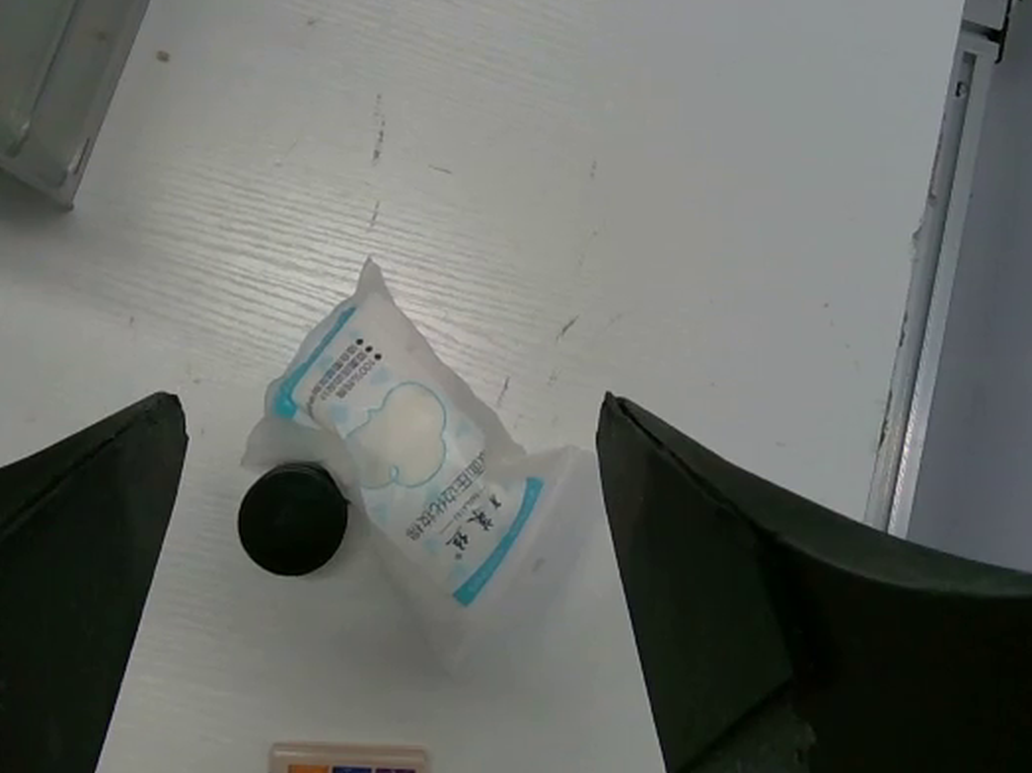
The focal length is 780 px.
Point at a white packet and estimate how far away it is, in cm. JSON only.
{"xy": [476, 523], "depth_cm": 31.3}
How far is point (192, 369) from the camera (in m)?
0.359
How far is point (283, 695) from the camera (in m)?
0.347
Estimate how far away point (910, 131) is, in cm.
39.8
